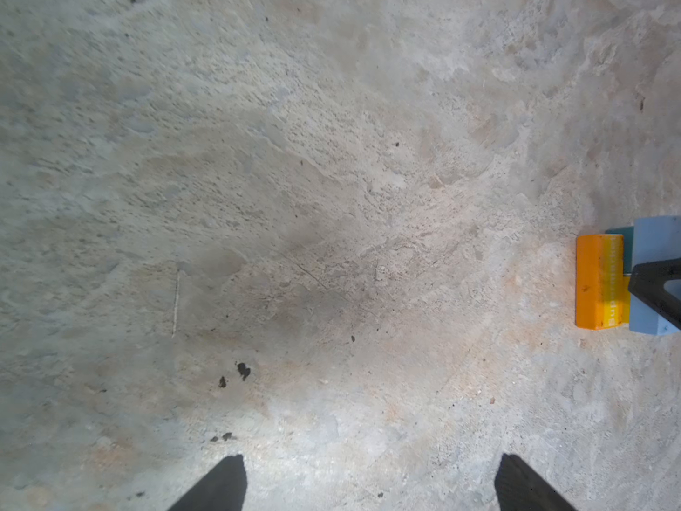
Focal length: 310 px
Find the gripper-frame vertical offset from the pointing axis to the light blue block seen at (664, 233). Up: 3.4 centimetres
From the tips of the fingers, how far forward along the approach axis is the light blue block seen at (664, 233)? Roughly 11.6 centimetres
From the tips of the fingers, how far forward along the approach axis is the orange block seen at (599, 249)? Roughly 12.8 centimetres
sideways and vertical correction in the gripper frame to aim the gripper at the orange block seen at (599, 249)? Right: 14.9 centimetres / up: 2.1 centimetres
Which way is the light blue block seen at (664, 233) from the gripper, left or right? Right
